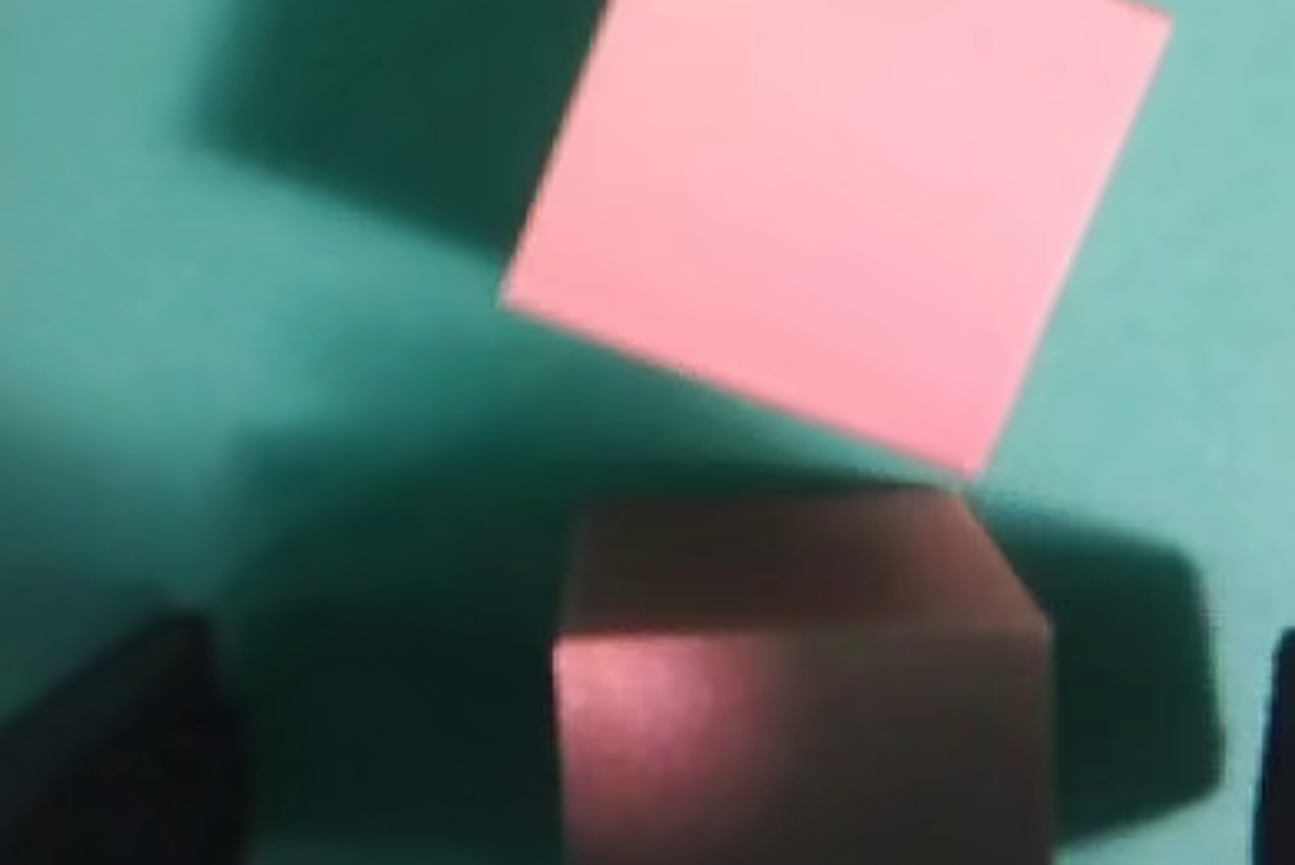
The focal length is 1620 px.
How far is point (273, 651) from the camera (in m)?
0.126
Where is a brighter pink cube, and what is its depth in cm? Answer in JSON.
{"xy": [836, 147], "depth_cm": 9.3}
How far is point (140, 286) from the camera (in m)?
0.121
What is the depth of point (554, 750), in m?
0.129
